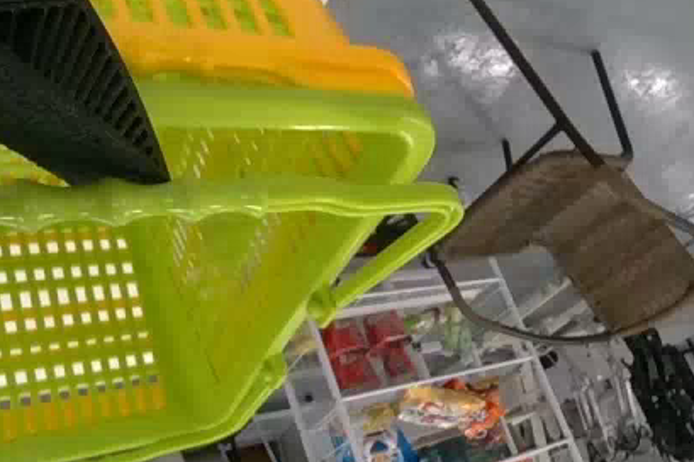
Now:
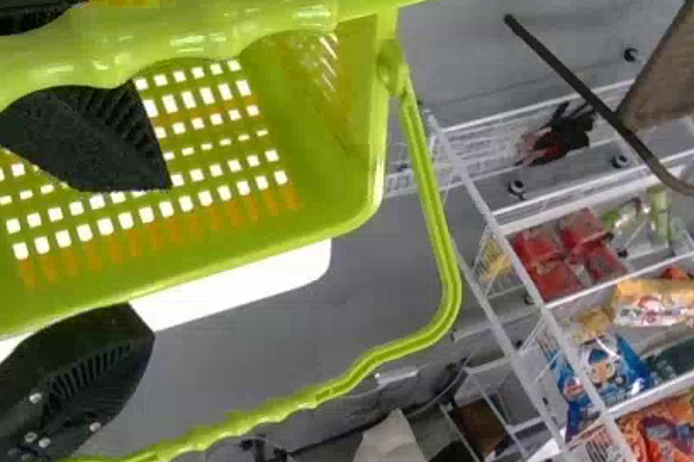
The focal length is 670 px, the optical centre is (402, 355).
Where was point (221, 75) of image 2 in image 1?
[114, 276]
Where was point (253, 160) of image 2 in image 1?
[131, 360]
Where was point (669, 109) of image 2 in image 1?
[477, 249]
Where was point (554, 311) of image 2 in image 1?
[348, 403]
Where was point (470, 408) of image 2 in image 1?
[249, 451]
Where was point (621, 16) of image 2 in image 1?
[452, 151]
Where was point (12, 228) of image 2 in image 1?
out of view
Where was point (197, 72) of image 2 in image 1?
[93, 270]
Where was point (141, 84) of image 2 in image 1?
[40, 272]
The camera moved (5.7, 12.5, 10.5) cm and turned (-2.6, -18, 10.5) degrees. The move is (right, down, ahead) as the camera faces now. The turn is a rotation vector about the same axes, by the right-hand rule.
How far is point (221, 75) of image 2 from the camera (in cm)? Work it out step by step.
In image 1: (114, 276)
Lens distortion: small
Without the rotation = (114, 276) rotated by (2.6, 18, -10.5) degrees = (327, 284)
Disparity in y = 284 - 75 = 209 px
Pixels from centre = 284 - 355 = -71 px
Depth = (focal length · move down - pixels from centre · move ahead) / disparity = (670 · 12.5 - (-71) · 10.5) / 209 = (8375 - (-745.5)) / 209 = 9120.5 / 209 = 43.6 cm
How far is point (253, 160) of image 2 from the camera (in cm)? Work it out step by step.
In image 1: (131, 360)
Lens distortion: small
Without the rotation = (131, 360) rotated by (2.6, 18, -10.5) degrees = (356, 358)
Disparity in y = 358 - 160 = 198 px
Pixels from centre = 358 - 355 = 3 px
Depth = (focal length · move down - pixels from centre · move ahead) / disparity = (670 · 12.5 - 3 · 10.5) / 198 = (8375 - 31.5) / 198 = 8343.5 / 198 = 42.1 cm
